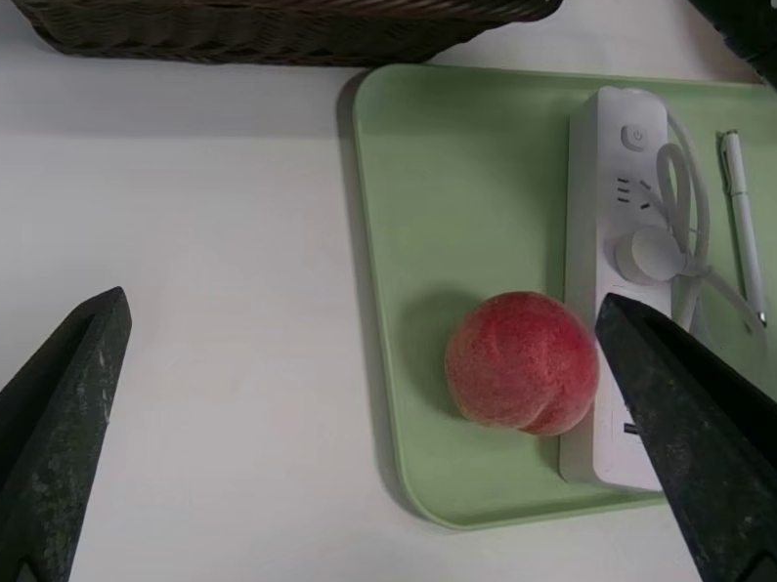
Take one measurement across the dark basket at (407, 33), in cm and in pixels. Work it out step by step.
Physical span ≈ 24.5 cm
Edges: (28, 20), (536, 20)
Span in the image = 536 - 28 = 508 px
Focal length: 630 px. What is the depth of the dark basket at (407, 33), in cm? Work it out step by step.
Depth = focal length * physical span / span in the image = 630 * 24.5 / 508 = 30.4 cm
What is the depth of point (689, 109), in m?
0.429
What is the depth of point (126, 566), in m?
0.289
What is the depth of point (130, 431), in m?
0.304
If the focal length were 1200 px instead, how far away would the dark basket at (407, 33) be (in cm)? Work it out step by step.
Depth = focal length * physical span / span in the image = 1200 * 24.5 / 508 = 57.9 cm
